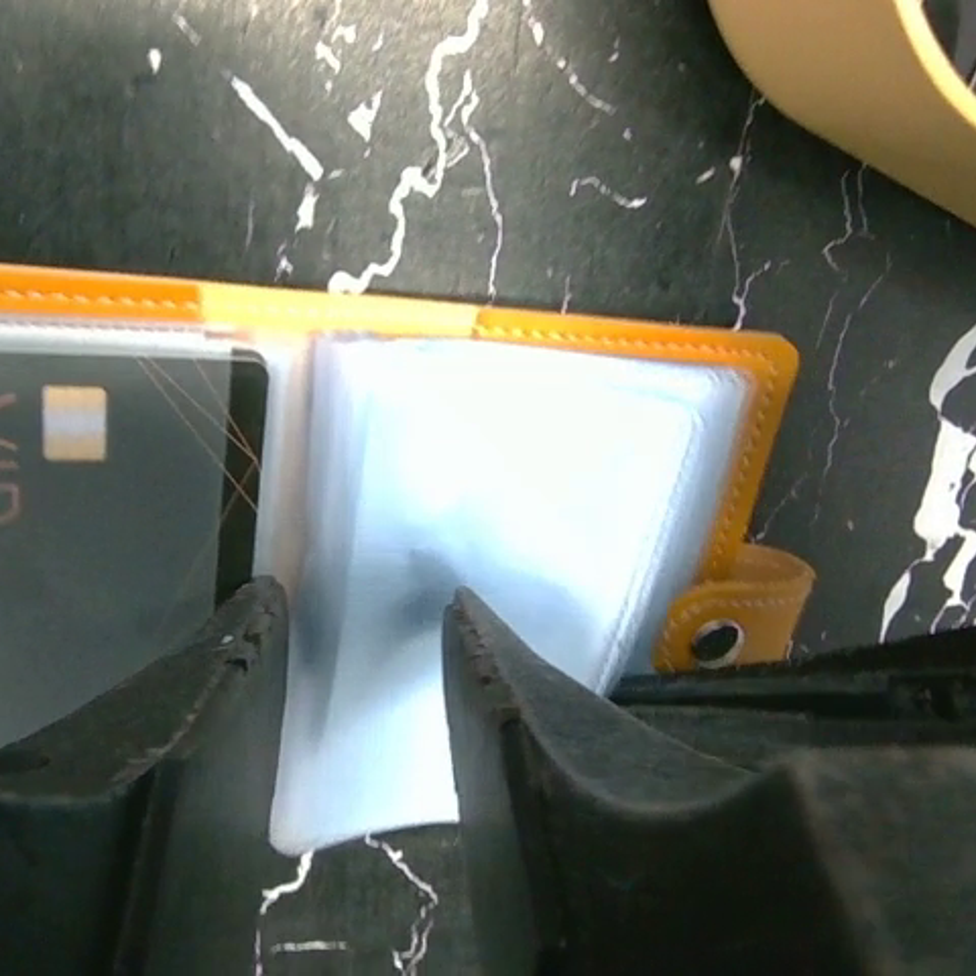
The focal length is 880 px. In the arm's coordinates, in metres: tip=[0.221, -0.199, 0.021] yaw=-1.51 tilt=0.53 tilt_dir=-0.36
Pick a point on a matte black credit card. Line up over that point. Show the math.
Matte black credit card: pixel (57, 511)
Going straight down, the gripper lands at: (360, 601)
Error right in the image: about -0.046 m
Error up in the image: about 0.023 m
Image right, in the arm's axes = (cos(yaw), sin(yaw)) = (cos(-1.51), sin(-1.51)) = (0.061, -0.998)
Image up, in the arm's axes = (-sin(yaw), cos(yaw)) = (0.998, 0.061)
Move = error right * image right + error up * image up = -0.046 * (0.061, -0.998) + 0.023 * (0.998, 0.061) = (0.020, 0.047) m
Goal = tip + move = (0.221, -0.199) + (0.020, 0.047) = (0.241, -0.152) m
Distance to move = sqrt(0.020^2 + 0.047^2) = 0.051 m
Already lined up (within 0.02 m)? 0.051 >= 0.02, so no
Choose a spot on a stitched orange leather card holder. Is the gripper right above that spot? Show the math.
Stitched orange leather card holder: pixel (263, 310)
Going straight down, the gripper lands at: (360, 601)
Error right in the image: about -0.014 m
Error up in the image: about 0.049 m
Image right, in the arm's axes = (cos(yaw), sin(yaw)) = (cos(-1.51), sin(-1.51)) = (0.061, -0.998)
Image up, in the arm's axes = (-sin(yaw), cos(yaw)) = (0.998, 0.061)
Move = error right * image right + error up * image up = -0.014 * (0.061, -0.998) + 0.049 * (0.998, 0.061) = (0.048, 0.017) m
Goal = tip + move = (0.221, -0.199) + (0.048, 0.017) = (0.269, -0.182) m
Distance to move = sqrt(0.048^2 + 0.017^2) = 0.051 m
Lined up (within 0.02 m)? 0.051 >= 0.02, so no
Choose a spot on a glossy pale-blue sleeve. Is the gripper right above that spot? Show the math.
Glossy pale-blue sleeve: pixel (362, 759)
Going straight down, the gripper lands at: (360, 601)
Error right in the image: about 0.000 m
Error up in the image: about -0.032 m
Image right, in the arm's axes = (cos(yaw), sin(yaw)) = (cos(-1.51), sin(-1.51)) = (0.061, -0.998)
Image up, in the arm's axes = (-sin(yaw), cos(yaw)) = (0.998, 0.061)
Move = error right * image right + error up * image up = 0.000 * (0.061, -0.998) + (-0.032) * (0.998, 0.061) = (-0.032, -0.002) m
Goal = tip + move = (0.221, -0.199) + (-0.032, -0.002) = (0.189, -0.201) m
Distance to move = sqrt((-0.032)^2 + (-0.002)^2) = 0.032 m
Lined up (within 0.02 m)? 0.032 >= 0.02, so no
